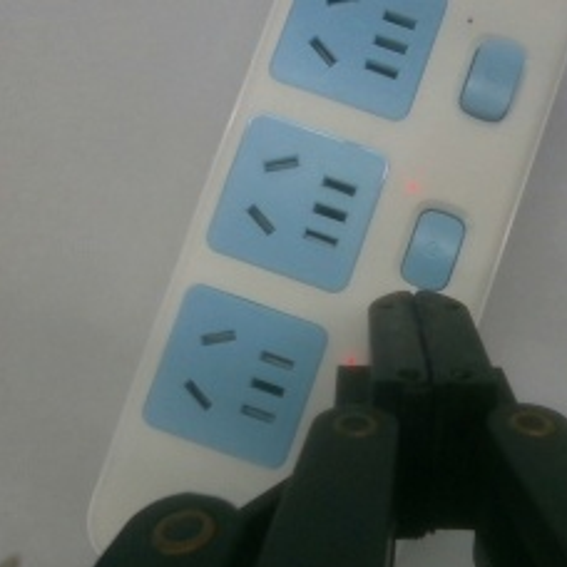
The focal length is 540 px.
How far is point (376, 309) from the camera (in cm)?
10.7
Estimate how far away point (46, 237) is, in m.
0.15
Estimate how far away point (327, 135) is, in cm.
12.5
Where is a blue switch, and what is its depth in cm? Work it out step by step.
Location: (431, 244)
Opposite edges: (421, 286), (445, 213)
Span in the image = sqrt((445 - 421)**2 + (286 - 213)**2) = 77 px
Actual span ~ 1.8 cm
Depth = focal length * actual span / span in the image = 540 * 1.8 / 77 = 12.6 cm
